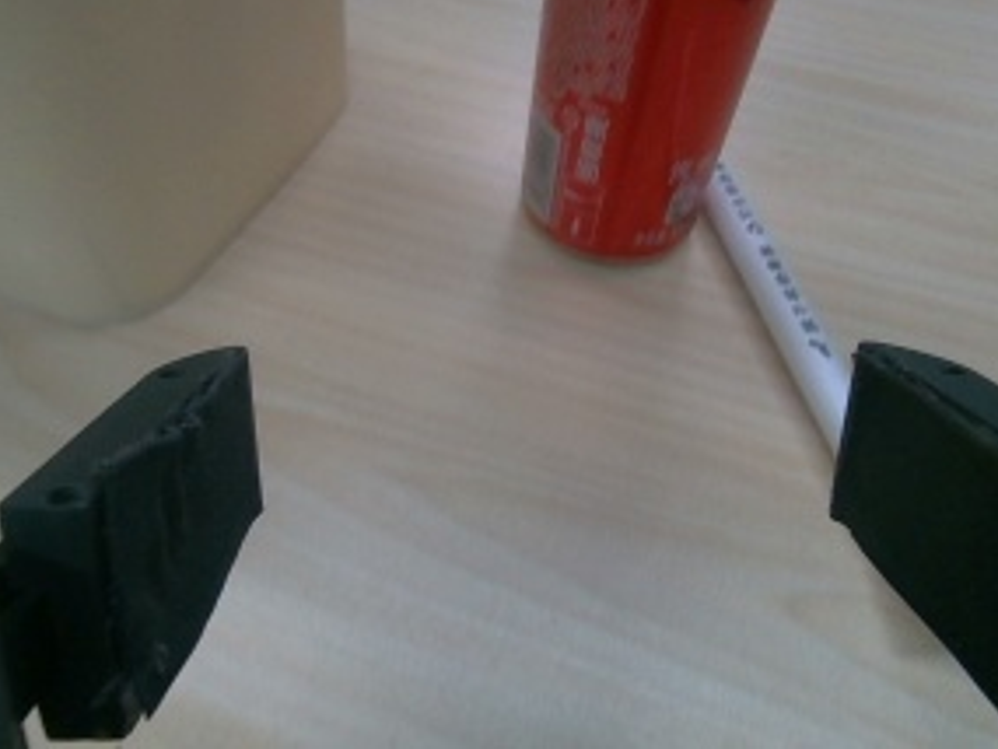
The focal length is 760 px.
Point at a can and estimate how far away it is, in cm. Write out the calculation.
Pixel: (639, 68)
Opposite edges: (539, 65), (740, 89)
Apparent size = sqrt((740 - 539)**2 + (89 - 65)**2) = 202 px
Physical size ~ 5.2 cm
Distance = focal length * physical size / apparent size = 760 * 5.2 / 202 = 19.6 cm
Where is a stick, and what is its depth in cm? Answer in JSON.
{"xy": [782, 306], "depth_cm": 21.6}
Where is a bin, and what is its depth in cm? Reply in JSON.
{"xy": [54, 82], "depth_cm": 15.5}
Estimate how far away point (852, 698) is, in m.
0.163
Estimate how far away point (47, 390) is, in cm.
19.9
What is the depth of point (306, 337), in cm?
21.4
